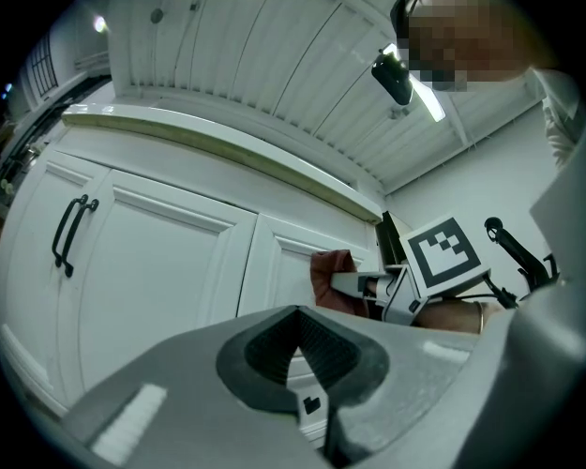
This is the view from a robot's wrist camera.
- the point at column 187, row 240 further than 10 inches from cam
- no
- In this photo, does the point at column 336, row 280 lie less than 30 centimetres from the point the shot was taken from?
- yes
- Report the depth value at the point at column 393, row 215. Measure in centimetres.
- 181.9 centimetres
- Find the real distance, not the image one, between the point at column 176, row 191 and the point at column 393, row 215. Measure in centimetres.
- 234.2 centimetres
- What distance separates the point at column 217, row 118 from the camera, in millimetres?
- 1623 millimetres
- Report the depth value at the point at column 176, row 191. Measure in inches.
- 7.2 inches
